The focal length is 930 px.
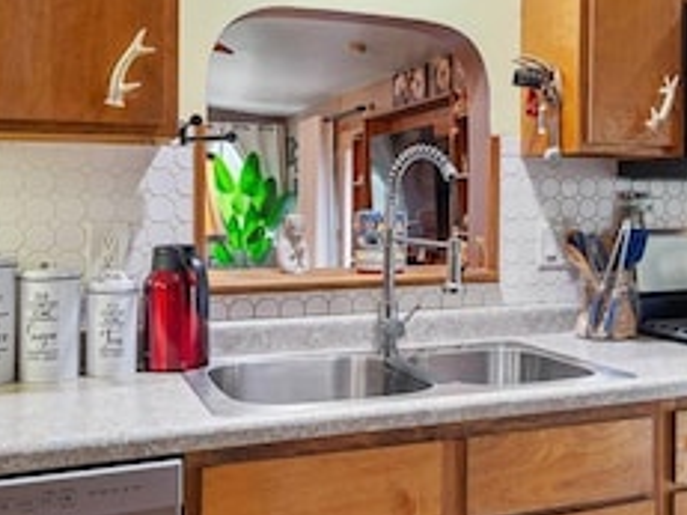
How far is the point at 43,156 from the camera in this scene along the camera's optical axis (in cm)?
208

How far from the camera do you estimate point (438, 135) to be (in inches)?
105

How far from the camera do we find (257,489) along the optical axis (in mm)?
1592

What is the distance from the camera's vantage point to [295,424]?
1.59m

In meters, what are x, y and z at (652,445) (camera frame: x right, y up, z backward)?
(0.63, -0.38, -1.84)

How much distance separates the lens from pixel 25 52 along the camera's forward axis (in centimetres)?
173

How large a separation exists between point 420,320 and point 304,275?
12.2 inches

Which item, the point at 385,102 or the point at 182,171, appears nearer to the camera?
the point at 182,171

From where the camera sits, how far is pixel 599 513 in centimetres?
181

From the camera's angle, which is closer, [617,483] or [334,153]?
[617,483]

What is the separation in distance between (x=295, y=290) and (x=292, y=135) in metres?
0.64

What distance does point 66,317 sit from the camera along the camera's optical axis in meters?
1.92

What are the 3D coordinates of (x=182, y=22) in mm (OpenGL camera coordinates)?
(-350, 529, -2119)

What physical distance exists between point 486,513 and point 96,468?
69 centimetres

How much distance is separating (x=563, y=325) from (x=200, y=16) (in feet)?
3.98

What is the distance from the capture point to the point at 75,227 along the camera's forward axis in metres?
2.10

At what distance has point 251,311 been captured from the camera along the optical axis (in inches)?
87.8

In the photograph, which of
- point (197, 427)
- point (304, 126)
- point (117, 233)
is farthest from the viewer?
point (304, 126)

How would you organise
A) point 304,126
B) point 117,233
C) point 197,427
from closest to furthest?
1. point 197,427
2. point 117,233
3. point 304,126

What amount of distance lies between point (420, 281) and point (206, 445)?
94 cm

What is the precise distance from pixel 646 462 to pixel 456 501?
42cm

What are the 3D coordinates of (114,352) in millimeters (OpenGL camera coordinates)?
(-446, -185, -1955)
